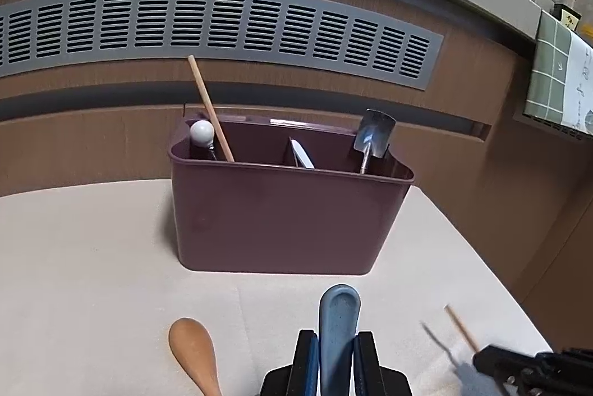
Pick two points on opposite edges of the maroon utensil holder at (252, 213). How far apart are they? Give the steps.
True size ≈ 13.3 cm
Opposite edges: (288, 273), (292, 121)
Size in the image = sqrt((292 - 288)^2 + (273 - 121)^2) = 152 px
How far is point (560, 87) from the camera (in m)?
0.407
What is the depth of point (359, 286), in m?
0.312
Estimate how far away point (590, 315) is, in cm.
67.7
